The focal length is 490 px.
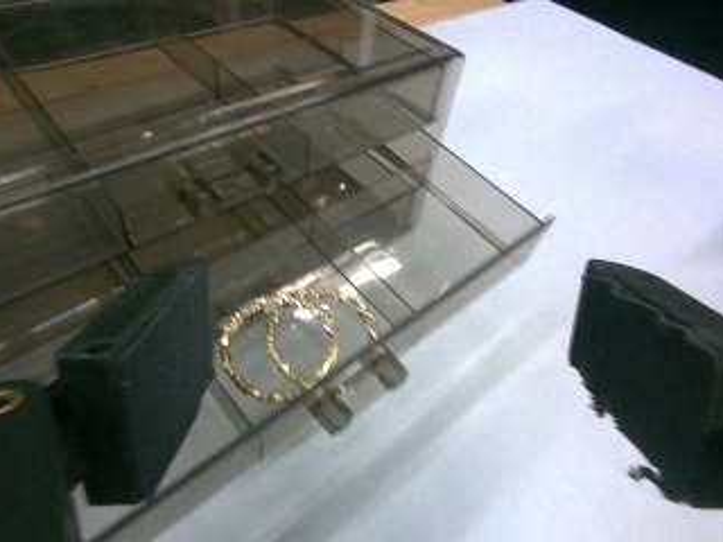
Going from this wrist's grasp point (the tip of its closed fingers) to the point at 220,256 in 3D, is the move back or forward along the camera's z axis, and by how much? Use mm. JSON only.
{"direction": "forward", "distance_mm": 72}

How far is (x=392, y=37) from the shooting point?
0.215 m

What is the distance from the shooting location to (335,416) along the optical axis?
0.153 metres

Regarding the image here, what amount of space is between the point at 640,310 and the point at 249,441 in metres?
0.101

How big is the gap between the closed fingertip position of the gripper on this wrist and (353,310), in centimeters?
12.5

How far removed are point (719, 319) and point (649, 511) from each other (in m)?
0.161

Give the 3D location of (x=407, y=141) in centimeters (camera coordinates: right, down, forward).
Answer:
(2.1, -5.9, 22.2)

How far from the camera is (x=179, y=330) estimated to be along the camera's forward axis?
79 millimetres

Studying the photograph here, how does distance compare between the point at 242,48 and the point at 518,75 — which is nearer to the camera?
the point at 242,48

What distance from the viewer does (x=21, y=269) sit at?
132 millimetres

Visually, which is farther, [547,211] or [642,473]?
[547,211]

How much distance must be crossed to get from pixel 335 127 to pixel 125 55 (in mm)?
125

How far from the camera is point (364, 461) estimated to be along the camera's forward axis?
0.192 m

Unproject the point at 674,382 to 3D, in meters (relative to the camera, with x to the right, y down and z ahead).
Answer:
(0.047, 0.017, 0.074)

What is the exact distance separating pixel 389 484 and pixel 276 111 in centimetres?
14.3

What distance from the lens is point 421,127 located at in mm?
223

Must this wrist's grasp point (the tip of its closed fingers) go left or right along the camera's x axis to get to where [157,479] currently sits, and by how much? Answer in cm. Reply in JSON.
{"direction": "left", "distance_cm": 3.8}

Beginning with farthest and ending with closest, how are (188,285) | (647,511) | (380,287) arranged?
(380,287)
(647,511)
(188,285)

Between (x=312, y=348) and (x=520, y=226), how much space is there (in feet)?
0.347

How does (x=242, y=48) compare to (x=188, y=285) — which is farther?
(x=242, y=48)

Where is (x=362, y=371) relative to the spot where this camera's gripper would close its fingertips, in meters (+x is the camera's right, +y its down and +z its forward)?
(-0.007, 0.026, 0.045)

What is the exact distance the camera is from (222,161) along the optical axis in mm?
157

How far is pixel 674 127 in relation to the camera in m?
0.404

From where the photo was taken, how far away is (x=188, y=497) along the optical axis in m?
0.131

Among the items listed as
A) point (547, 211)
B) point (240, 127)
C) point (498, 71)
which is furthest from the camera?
point (498, 71)

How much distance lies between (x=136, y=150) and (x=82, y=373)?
94mm

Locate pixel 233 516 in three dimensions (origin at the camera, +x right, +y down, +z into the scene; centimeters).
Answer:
(-4.6, 8.8, 17.3)
